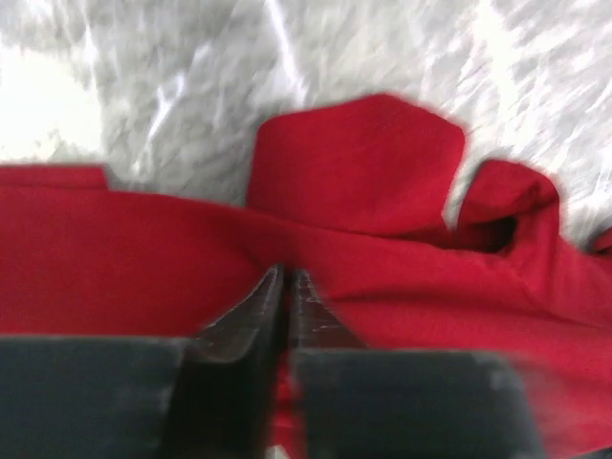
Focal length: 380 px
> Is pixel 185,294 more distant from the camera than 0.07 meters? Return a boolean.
True
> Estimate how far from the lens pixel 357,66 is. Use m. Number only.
0.169
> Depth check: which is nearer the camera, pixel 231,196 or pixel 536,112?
pixel 231,196
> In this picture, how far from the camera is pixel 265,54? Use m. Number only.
0.150
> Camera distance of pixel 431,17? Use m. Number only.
0.176
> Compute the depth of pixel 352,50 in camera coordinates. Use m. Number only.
0.165
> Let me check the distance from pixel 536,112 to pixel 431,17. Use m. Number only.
0.100
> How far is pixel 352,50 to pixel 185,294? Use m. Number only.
0.127
